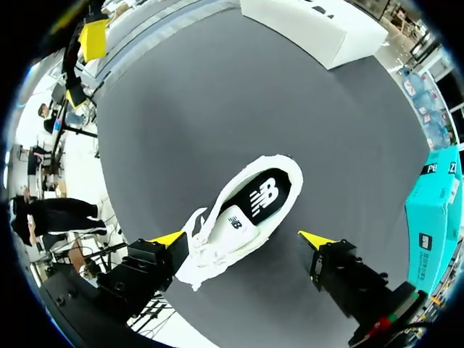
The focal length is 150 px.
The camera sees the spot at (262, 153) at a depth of 27.0 cm.
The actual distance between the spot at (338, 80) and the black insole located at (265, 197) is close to 33.0 cm.
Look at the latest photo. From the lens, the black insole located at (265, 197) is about 21.3 cm away.
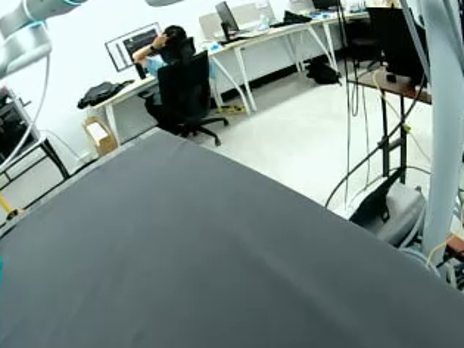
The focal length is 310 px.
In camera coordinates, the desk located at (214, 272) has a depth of 45.0 cm.
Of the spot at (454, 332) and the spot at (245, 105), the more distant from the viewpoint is the spot at (245, 105).
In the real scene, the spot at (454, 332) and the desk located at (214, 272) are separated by 35.0 cm, point to point.
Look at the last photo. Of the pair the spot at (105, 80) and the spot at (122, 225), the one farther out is the spot at (105, 80).
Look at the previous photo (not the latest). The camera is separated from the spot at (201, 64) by 29.7 cm.
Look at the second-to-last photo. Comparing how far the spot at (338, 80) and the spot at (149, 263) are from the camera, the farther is the spot at (338, 80).
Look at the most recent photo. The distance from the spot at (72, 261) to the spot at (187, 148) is 45.8 cm.
